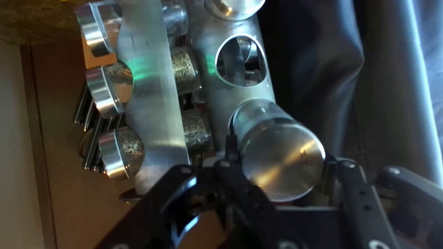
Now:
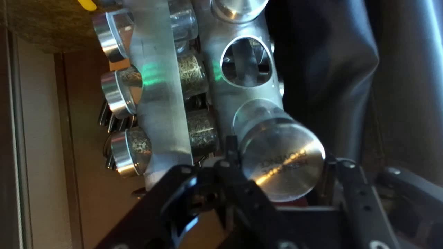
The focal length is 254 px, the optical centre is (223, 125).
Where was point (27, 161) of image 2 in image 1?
out of view
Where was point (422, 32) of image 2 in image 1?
[403, 35]
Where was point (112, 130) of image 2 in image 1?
[89, 128]
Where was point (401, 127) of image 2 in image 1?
[382, 124]
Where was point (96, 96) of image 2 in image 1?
[68, 92]
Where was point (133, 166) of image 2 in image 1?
[123, 168]
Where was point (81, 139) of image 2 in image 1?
[53, 138]
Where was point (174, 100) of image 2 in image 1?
[168, 97]
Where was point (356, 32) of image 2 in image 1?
[345, 33]
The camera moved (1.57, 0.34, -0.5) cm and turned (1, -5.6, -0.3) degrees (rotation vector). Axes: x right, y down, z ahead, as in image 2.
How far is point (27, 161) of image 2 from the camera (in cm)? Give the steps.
Same point in image 1: out of view, so can't triangulate
Estimated depth ≈ 60.9 cm
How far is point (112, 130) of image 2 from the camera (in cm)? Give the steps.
Same point in image 1: (89, 128)
Lens distortion: small
Corrected for the turn = (89, 128) rotated by (-1, 5.6, 0.3) degrees = (119, 132)
Disparity in x = 119 − 112 = 7 px, too small to triangulate
Estimated depth ≈ 50.0 cm
